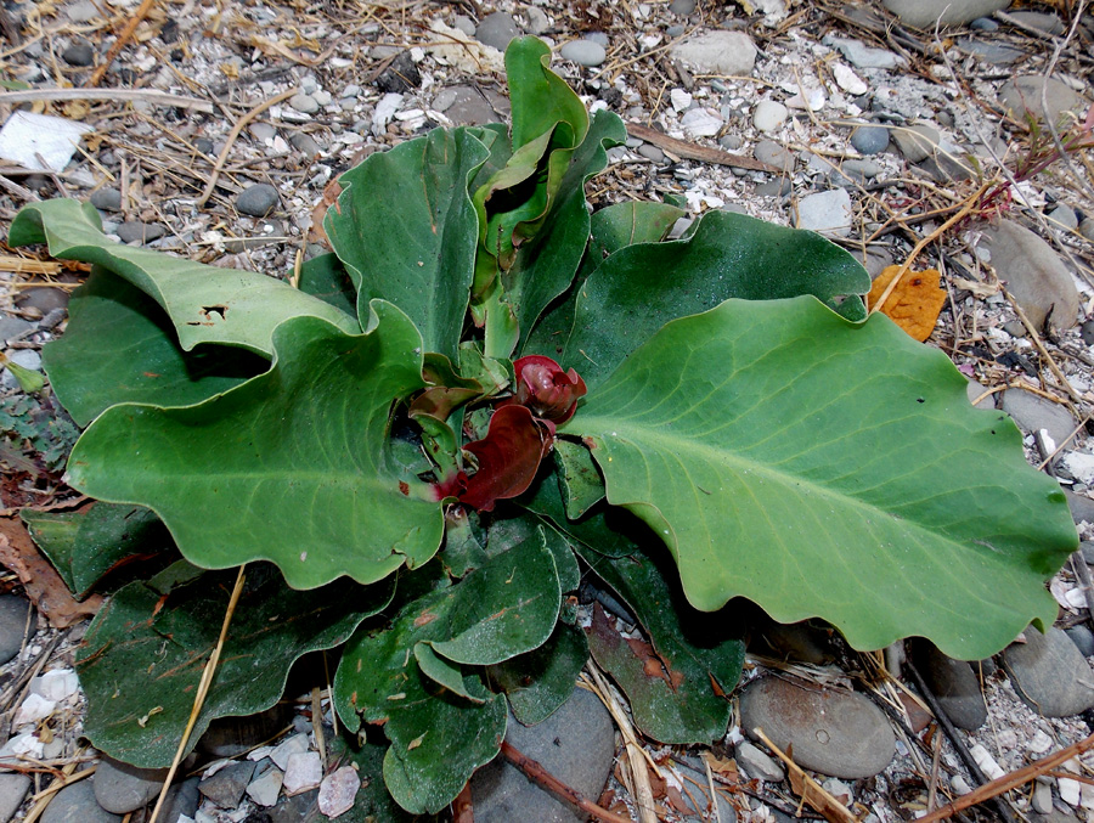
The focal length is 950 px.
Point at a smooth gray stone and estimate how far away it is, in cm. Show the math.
Location: (819, 726)
Edge pixels: (740, 695), (892, 754)
Size in pixels = √((892 - 740)² + (754 - 695)²) = 163 px
Real size ≈ 7.1 cm
Depth = focal length × real size / size in pixels = 950 × 7.1 / 163 = 41.4 cm
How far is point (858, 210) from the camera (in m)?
0.568
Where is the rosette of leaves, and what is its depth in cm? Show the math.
Location: (520, 454)
Edge pixels: (75, 446), (1053, 483)
Size in pixels = √((1053 - 75)² + (483 - 446)²) = 979 px
Real size ≈ 38.8 cm
Depth = focal length × real size / size in pixels = 950 × 38.8 / 979 = 37.7 cm
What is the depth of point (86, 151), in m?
0.521
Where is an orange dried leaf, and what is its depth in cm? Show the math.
Location: (911, 299)
Edge pixels: (878, 275), (937, 319)
Size in pixels = √((937 - 878)² + (319 - 275)²) = 74 px
Real size ≈ 4.0 cm
Depth = focal length × real size / size in pixels = 950 × 4.0 / 74 = 51.4 cm
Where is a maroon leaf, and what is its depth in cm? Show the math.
Location: (507, 456)
Edge pixels: (473, 507), (533, 416)
Size in pixels = √((533 - 473)² + (507 - 416)²) = 109 px
Real size ≈ 4.3 cm
Depth = focal length × real size / size in pixels = 950 × 4.3 / 109 = 37.5 cm
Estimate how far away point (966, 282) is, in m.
0.546
